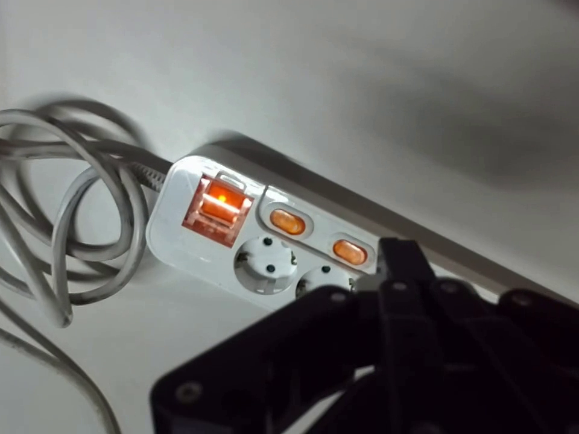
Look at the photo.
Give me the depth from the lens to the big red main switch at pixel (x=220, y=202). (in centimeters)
26.5

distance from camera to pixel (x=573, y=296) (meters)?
0.300

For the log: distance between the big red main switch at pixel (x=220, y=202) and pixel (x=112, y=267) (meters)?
0.116

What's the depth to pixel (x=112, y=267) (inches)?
12.9

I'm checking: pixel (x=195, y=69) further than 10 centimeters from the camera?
Yes

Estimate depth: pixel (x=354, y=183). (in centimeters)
29.1

